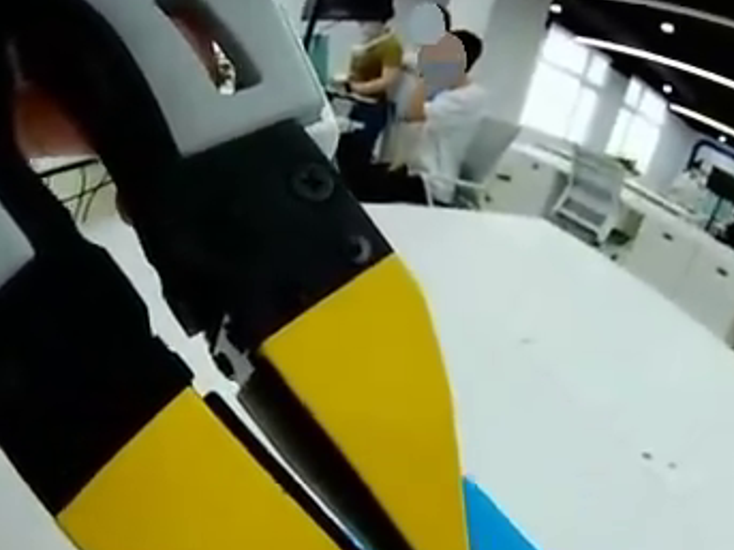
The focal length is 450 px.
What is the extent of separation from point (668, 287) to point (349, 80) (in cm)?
204.0

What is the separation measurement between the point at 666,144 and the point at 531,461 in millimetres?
6054

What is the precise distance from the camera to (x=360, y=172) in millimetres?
2282

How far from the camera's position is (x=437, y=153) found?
6.352ft

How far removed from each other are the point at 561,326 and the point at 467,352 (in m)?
0.194

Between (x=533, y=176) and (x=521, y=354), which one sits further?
(x=533, y=176)

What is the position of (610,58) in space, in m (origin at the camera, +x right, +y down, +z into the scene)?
(2.674, -2.705, 4.325)

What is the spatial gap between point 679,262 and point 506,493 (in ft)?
7.692

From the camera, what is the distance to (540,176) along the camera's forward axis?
9.241ft

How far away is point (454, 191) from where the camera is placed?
201.1 cm

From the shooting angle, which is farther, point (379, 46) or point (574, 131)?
point (574, 131)

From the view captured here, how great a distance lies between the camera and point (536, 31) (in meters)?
3.553

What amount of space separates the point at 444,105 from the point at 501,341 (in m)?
1.603

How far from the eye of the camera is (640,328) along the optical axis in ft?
2.119

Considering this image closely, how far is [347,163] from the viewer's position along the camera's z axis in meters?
2.373

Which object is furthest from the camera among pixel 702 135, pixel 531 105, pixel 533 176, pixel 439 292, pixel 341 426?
pixel 702 135

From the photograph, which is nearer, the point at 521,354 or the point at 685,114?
the point at 521,354

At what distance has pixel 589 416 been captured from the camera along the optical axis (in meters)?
0.408

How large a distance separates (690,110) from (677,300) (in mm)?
4175

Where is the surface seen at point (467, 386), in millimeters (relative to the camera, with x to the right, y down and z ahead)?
(96, 106, 417)

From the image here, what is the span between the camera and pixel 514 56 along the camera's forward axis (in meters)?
3.629

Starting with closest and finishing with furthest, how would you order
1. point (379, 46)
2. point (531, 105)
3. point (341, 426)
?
point (341, 426)
point (379, 46)
point (531, 105)

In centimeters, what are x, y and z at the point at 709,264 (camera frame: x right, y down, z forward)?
(176.4, -16.0, 189.0)
